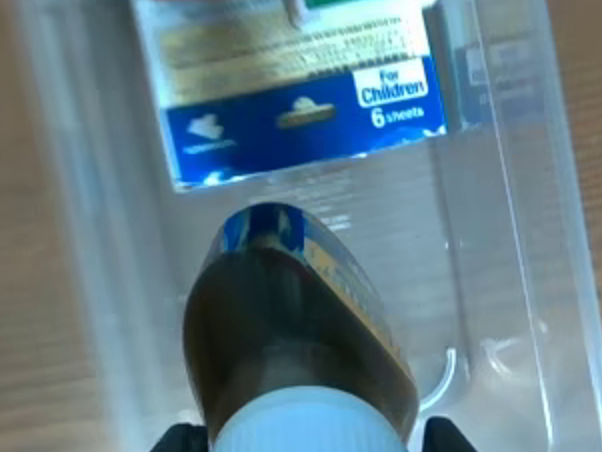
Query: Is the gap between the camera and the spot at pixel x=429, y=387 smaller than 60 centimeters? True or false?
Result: True
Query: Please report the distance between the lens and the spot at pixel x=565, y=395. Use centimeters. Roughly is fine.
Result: 28 centimeters
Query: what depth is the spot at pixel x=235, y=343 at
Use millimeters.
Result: 108 millimeters
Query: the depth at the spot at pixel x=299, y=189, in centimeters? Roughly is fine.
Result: 26 centimeters
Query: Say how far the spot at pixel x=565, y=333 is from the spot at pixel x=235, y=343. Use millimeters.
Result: 212 millimeters
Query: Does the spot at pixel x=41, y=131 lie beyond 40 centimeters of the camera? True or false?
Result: False
